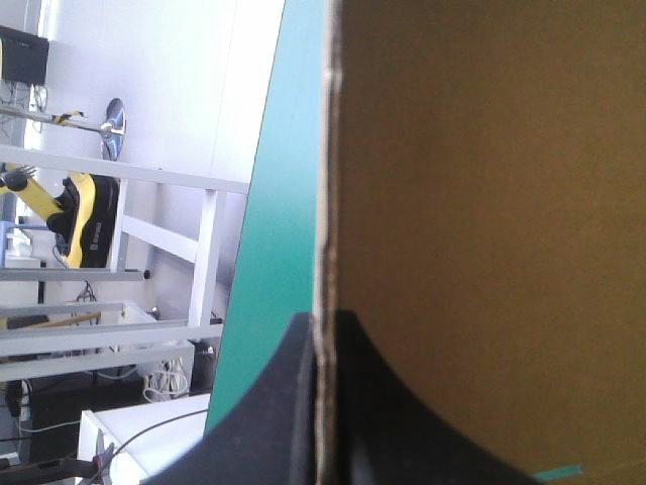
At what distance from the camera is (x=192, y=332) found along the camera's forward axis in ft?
4.806

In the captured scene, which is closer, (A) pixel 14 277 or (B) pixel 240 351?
(B) pixel 240 351

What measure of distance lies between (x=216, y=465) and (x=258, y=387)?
2.2 centimetres

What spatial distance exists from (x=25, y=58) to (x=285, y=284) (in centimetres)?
400.7

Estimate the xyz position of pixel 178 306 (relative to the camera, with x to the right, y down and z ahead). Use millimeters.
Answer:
(-588, 372, 2092)

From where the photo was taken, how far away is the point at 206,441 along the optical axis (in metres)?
0.069

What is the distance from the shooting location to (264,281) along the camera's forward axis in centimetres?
48.5

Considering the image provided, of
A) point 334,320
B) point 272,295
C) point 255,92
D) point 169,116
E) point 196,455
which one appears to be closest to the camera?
point 196,455

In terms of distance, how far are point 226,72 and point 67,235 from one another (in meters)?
1.404

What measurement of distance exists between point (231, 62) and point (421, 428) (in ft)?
6.635

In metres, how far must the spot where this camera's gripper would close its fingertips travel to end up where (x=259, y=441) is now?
0.053

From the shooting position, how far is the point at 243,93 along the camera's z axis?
6.164 ft

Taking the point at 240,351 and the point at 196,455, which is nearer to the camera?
the point at 196,455

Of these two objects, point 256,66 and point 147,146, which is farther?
point 147,146

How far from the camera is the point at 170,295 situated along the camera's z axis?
7.074ft

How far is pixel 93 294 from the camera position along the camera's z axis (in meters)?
2.792

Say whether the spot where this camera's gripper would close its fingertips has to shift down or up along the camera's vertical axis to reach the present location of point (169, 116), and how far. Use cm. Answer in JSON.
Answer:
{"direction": "up", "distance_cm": 50.5}

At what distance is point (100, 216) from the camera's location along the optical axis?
8.436 feet

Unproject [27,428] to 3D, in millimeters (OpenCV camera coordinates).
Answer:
(-1086, 789, 1881)

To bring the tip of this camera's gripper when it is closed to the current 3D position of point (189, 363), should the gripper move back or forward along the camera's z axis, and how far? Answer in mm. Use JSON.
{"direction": "forward", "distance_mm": 1712}

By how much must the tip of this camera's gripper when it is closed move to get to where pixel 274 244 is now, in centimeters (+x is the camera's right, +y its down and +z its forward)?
(-4.5, -0.6, 35.8)

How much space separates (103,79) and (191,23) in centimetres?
111.1

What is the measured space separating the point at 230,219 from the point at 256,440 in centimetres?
175.4

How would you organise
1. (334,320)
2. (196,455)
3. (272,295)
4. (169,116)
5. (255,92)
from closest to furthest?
1. (196,455)
2. (334,320)
3. (272,295)
4. (255,92)
5. (169,116)

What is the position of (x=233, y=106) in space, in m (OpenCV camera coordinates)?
(-0.328, -0.427, 1.922)

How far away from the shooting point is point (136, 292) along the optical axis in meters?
2.436

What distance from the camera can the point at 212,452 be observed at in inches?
2.59
